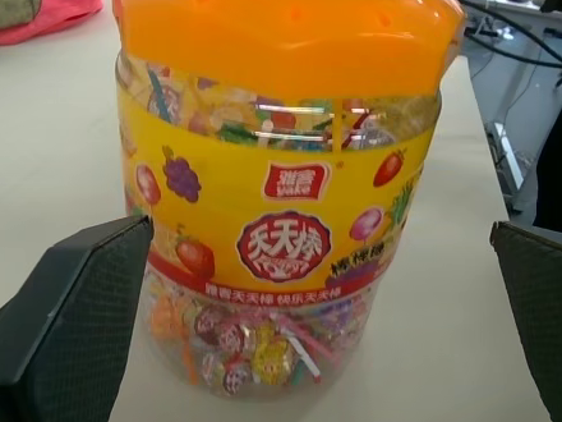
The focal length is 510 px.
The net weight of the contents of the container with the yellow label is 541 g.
Give the depth of the surface at (294, 148) relative to the camera. Relative to the camera, the surface at (294, 148) sits at a depth of 5.8 in.
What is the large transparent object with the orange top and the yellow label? A plastic jar of lollipops
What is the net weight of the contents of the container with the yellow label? The net weight of the contents is 541 g.
What's the range from the camera to the jar at (280, 148)? Looking through the camera, the jar at (280, 148) is about 5.8 in away.
Looking at this photo, is the surface at (535, 365) or the surface at (253, 53) farther from where the picture was taken? In terms of distance to the camera, between the surface at (535, 365) and the surface at (253, 53) the larger belongs to the surface at (253, 53).
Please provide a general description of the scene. A clear plastic jar filled with colourful wrapped lollipops stands on a pale table, with an orange lid and a yellow label decorated with fruit. Dark gripper fingers are visible on either side of it. A red cloth lies at the upper left, and cables can be seen in the background at the upper right.
I'd like the distance from the camera to the surface at (299, 72). The depth at the surface at (299, 72) is 5.5 in.
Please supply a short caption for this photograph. Candy jar between two gripper fingers
